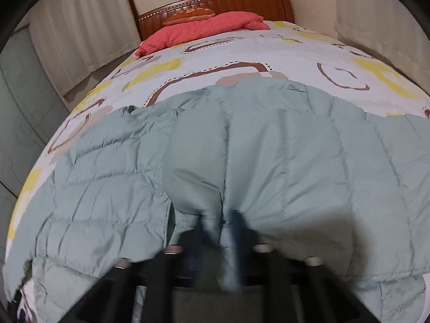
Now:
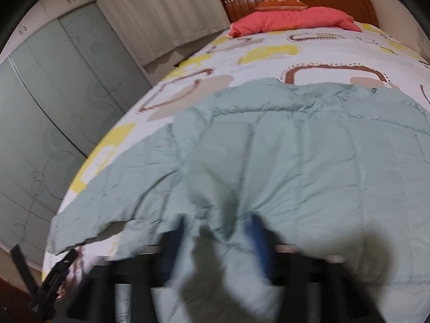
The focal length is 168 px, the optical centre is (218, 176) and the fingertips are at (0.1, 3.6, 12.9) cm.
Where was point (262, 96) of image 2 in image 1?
[104, 131]
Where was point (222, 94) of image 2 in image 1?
[85, 134]
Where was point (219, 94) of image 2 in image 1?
[83, 134]
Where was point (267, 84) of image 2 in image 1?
[114, 117]
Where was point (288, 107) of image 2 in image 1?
[120, 137]
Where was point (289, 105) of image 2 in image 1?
[121, 136]
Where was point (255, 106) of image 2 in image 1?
[99, 143]
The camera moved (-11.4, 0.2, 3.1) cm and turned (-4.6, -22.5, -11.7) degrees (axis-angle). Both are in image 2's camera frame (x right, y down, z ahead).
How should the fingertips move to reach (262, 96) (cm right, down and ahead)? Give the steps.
In image 1: (104, 131)
Lens distortion: too large to triangulate
Estimated depth ≈ 19.4 cm
Right of the camera ≈ 5.7 cm
Down from the camera ≈ -10.2 cm
From the fingertips = (right, down, depth) - fingertips = (5.7, -10.2, 19.4) - (0.1, 3.6, 12.9) = (5.6, -13.8, 6.5) cm
Between the fingers? no
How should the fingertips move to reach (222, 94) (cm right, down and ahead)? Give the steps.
In image 1: (85, 134)
Lens distortion: too large to triangulate
Estimated depth ≈ 23.5 cm
Right of the camera ≈ 0.7 cm
Down from the camera ≈ -12.5 cm
From the fingertips = (right, down, depth) - fingertips = (0.7, -12.5, 23.5) - (0.1, 3.6, 12.9) = (0.6, -16.1, 10.6) cm
Between the fingers? no
